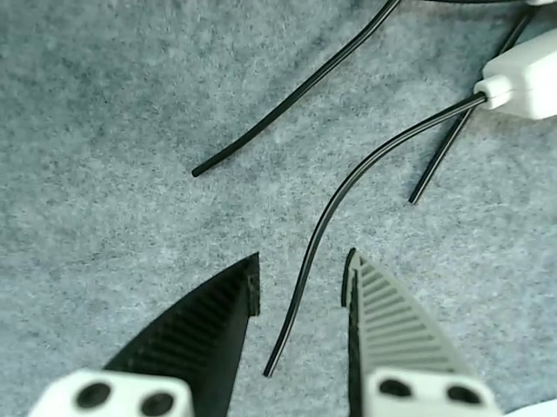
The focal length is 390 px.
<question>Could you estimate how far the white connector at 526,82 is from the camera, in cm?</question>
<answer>12.0 cm</answer>
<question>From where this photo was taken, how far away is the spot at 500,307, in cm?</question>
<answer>18.4 cm</answer>
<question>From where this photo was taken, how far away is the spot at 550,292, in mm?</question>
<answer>181 mm</answer>
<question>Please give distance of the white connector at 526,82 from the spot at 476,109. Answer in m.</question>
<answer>0.031 m</answer>
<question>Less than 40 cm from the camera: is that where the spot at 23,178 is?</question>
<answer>Yep</answer>
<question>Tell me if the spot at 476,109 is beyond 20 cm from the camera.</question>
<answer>Nope</answer>
